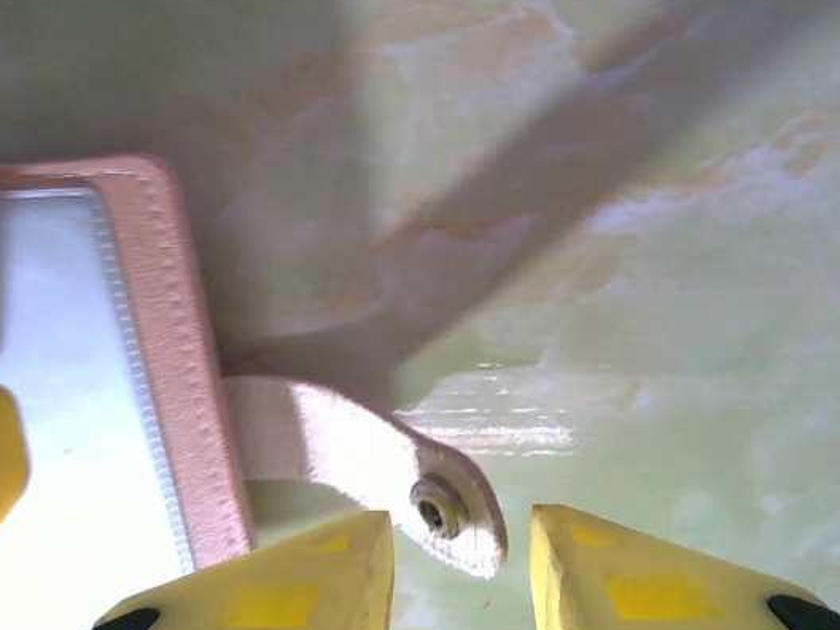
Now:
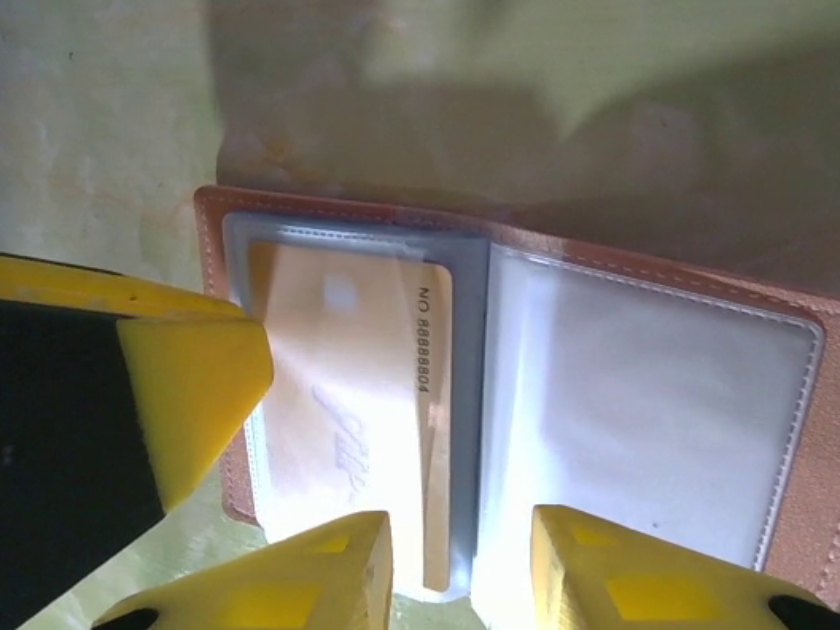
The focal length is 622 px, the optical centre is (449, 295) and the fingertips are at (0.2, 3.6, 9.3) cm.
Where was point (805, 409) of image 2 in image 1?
[123, 275]
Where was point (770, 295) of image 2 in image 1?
[46, 173]
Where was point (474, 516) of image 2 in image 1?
out of view
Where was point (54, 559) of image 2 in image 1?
out of view
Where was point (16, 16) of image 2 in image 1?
out of view
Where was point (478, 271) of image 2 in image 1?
out of view
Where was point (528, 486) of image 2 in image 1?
out of view
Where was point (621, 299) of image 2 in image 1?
out of view
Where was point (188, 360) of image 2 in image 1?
out of view
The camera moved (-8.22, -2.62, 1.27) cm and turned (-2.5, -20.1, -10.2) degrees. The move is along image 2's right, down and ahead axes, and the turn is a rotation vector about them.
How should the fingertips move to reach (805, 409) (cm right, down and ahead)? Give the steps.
Same point in image 1: (123, 275)
Lens distortion: small
With the camera's turn undone = (123, 275) rotated by (2.5, 20.1, 10.2) degrees = (375, 218)
Parallax in x = 375 - 805 = -430 px
Pixels from centre = 375 - 449 = -74 px
Depth = (focal length * move right - pixels from centre * move ahead) / parallax = (622 * (-8.22) - (-74) * 1.27) / (-430) = (-5112.84 - (-93.98)) / (-430) = -5018.86 / (-430) = 11.7 cm
Right of the camera = (x - centre x) * depth / focal length = (805 - 449) * 11.7 / 622 = 6.7 cm
Down from the camera = (y - centre y) * depth / focal length = (409 - 295) * 11.7 / 622 = 2.1 cm
Offset = (right, down, depth) - fingertips = (6.7, 2.1, 11.7) - (0.2, 3.6, 9.3) = (6.5, -1.5, 2.4) cm
Between the fingers? no
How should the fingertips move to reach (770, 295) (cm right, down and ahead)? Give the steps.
Same point in image 1: (46, 173)
Lens distortion: small
With the camera's turn undone = (46, 173) rotated by (2.5, 20.1, 10.2) degrees = (329, 120)
Parallax in x = 329 - 770 = -441 px
Pixels from centre = 329 - 449 = -120 px
Depth = (focal length * move right - pixels from centre * move ahead) / parallax = (622 * (-8.22) - (-120) * 1.27) / (-441) = (-5112.84 - (-152.4)) / (-441) = -4960.44 / (-441) = 11.2 cm
Right of the camera = (x - centre x) * depth / focal length = (770 - 449) * 11.2 / 622 = 5.8 cm
Down from the camera = (y - centre y) * depth / focal length = (295 - 295) * 11.2 / 622 = 0.0 cm
Offset = (right, down, depth) - fingertips = (5.8, 0.0, 11.2) - (0.2, 3.6, 9.3) = (5.6, -3.6, 1.9) cm
Between the fingers? no
